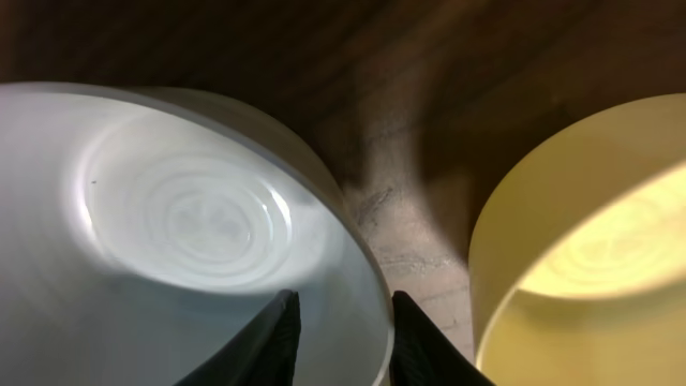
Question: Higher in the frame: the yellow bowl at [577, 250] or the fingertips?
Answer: the yellow bowl at [577, 250]

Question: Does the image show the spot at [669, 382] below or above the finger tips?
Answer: below

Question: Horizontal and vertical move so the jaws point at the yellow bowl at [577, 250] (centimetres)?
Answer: right by 8.5; up by 0.1

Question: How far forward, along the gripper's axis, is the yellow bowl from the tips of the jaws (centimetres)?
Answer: 3.2

